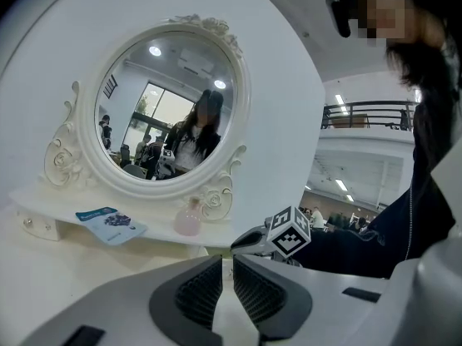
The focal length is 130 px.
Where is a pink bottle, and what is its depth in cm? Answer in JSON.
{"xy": [186, 224], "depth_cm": 32.9}
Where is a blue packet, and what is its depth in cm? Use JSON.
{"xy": [121, 229], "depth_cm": 22.2}
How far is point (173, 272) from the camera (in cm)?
6.7
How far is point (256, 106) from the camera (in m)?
0.45
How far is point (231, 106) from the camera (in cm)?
41.7
